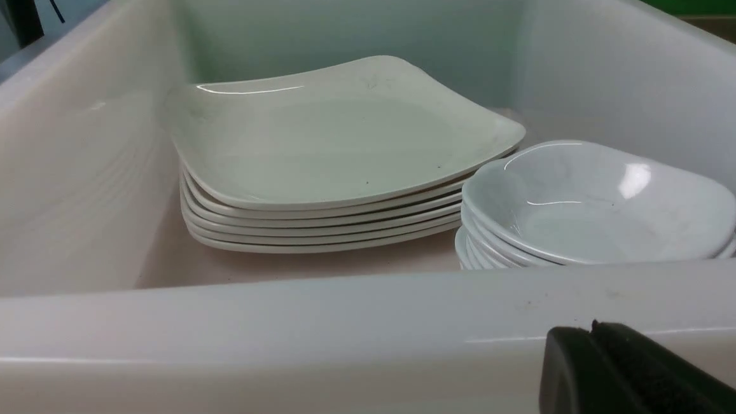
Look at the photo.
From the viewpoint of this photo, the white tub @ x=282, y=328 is 5.7 inches away.
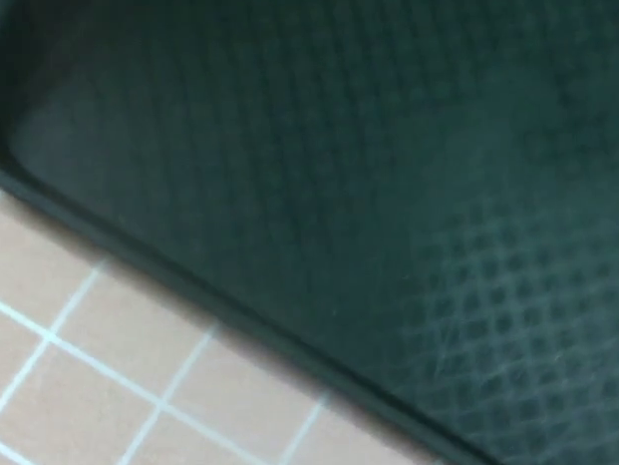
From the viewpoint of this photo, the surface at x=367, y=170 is 14.2 inches away.
